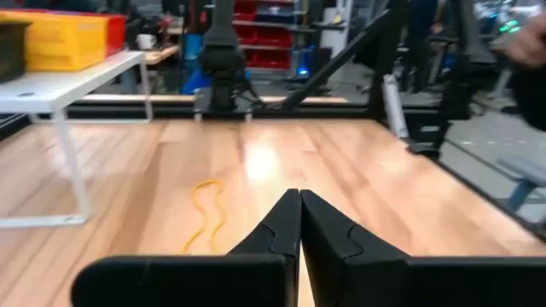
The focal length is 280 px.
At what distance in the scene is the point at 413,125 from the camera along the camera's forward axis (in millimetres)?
688

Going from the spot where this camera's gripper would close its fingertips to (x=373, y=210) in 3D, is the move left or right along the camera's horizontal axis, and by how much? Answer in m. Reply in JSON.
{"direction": "right", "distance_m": 0.115}

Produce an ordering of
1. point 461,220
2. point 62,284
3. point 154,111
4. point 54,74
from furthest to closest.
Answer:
1. point 154,111
2. point 461,220
3. point 54,74
4. point 62,284

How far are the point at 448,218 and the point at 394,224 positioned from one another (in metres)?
0.077

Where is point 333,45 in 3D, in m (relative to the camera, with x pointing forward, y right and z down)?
(3.669, 0.783, -1.472)

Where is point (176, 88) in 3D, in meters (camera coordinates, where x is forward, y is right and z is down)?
(2.043, -0.734, -0.503)

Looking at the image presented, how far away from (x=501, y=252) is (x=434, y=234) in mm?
66

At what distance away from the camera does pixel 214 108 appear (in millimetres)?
594

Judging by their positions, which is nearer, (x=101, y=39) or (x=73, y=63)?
(x=73, y=63)

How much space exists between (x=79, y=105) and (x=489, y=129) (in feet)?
12.314

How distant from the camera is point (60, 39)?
0.307 m

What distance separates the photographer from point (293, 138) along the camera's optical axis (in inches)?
21.19

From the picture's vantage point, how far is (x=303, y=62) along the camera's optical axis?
3728 mm

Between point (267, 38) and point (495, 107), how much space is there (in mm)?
3201

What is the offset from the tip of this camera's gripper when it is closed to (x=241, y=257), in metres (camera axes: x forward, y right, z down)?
(-0.073, -0.015, -0.006)

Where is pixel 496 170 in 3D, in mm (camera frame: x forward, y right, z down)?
(2172, 1761, 119)

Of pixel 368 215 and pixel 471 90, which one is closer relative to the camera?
pixel 368 215

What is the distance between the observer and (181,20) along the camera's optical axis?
3.296 m

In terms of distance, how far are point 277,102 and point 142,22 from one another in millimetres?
1837

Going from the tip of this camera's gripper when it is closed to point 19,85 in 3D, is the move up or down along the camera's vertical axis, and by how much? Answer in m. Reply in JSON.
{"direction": "up", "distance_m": 0.086}

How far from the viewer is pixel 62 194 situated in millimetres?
337

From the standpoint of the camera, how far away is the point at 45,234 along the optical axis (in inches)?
10.96

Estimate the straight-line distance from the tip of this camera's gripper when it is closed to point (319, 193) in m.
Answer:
0.274

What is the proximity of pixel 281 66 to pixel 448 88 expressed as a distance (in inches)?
131.17

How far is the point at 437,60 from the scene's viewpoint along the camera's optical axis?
3.692 metres

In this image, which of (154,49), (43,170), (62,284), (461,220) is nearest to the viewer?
(62,284)
